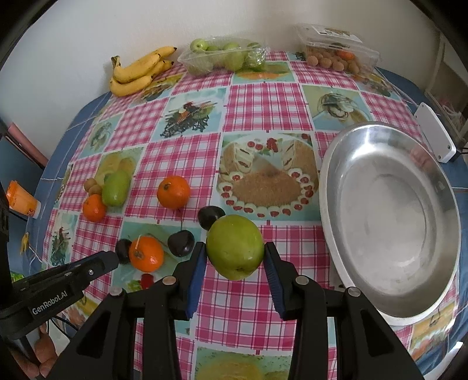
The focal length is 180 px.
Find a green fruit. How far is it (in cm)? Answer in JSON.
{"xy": [234, 240], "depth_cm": 10.4}
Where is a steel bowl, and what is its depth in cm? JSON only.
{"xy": [371, 199], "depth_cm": 15.5}
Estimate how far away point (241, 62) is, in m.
0.274
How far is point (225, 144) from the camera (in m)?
0.217
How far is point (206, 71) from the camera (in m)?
0.294
